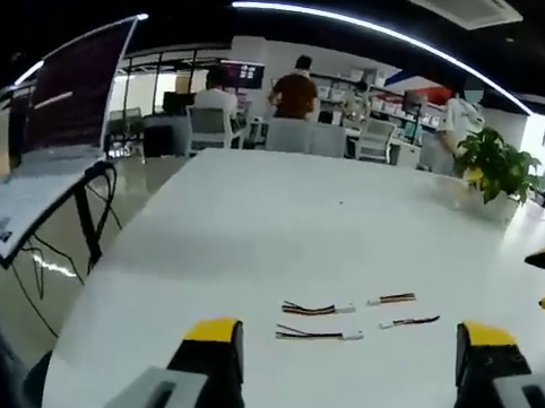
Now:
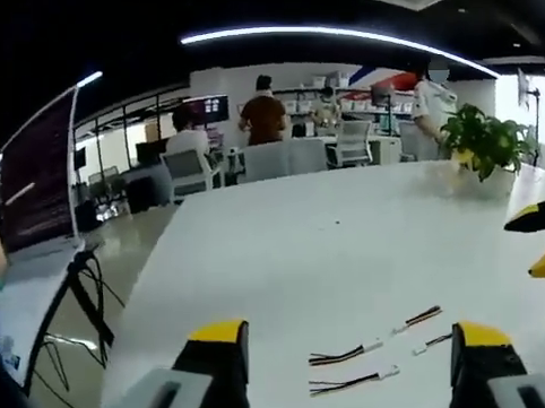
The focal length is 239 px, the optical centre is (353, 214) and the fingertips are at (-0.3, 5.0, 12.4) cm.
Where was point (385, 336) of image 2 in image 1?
[359, 304]
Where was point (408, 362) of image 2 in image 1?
[374, 332]
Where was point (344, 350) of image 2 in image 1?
[316, 306]
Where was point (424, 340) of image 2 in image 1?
[392, 318]
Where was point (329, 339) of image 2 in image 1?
[306, 294]
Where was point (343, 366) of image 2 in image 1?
[312, 320]
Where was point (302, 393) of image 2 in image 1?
[269, 333]
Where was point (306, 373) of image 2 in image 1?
[276, 316]
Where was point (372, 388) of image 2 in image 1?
[336, 345]
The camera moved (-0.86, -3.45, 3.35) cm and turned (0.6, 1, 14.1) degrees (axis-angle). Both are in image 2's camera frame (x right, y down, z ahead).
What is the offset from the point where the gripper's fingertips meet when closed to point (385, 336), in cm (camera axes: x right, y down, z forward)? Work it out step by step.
Same point in image 1: (359, 304)
Lens distortion: too large to triangulate
Depth by eye ≈ 27.8 cm
Right of the camera ≈ 4.2 cm
Down from the camera ≈ 15.7 cm
Offset = (right, down, depth) − fingertips = (4.2, 15.7, 27.8) − (-0.3, 5.0, 12.4) = (4.5, 10.7, 15.4) cm
Between the fingers? no
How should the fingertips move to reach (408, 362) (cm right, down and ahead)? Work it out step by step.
Same point in image 1: (374, 332)
Lens distortion: too large to triangulate
Depth by eye ≈ 23.6 cm
Right of the camera ≈ 6.5 cm
Down from the camera ≈ 17.3 cm
Offset = (right, down, depth) − fingertips = (6.5, 17.3, 23.6) − (-0.3, 5.0, 12.4) = (6.8, 12.3, 11.2) cm
Between the fingers? no
